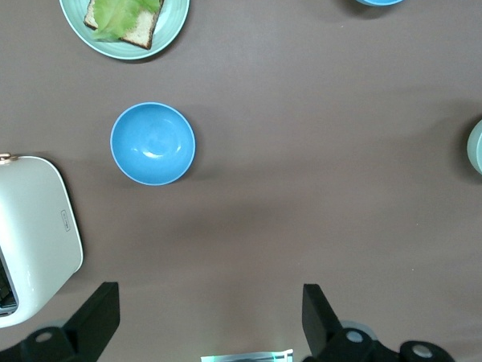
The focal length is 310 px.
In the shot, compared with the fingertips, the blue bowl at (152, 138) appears higher.
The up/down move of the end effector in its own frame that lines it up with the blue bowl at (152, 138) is 8.7 centimeters up.
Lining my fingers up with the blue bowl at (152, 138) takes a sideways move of 12.9 centimeters to the left.
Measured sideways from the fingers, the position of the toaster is 27.2 centimeters to the left.
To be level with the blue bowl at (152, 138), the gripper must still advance 38.5 centimeters.
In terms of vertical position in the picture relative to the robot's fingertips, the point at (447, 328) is further down.
